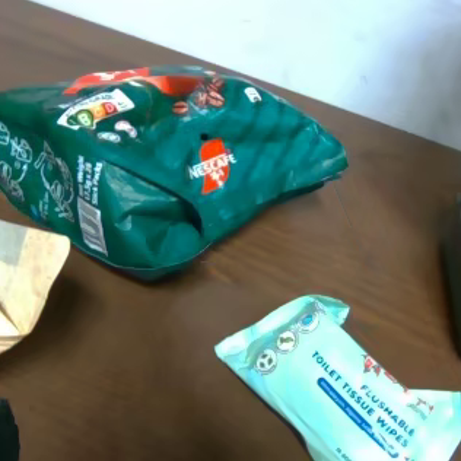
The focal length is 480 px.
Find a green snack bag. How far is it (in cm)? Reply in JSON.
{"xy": [143, 155], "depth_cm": 27.8}
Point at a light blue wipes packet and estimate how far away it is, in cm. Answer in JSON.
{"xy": [382, 431], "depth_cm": 22.0}
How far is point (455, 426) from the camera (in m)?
0.227
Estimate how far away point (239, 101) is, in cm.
32.6
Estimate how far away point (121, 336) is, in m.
0.271
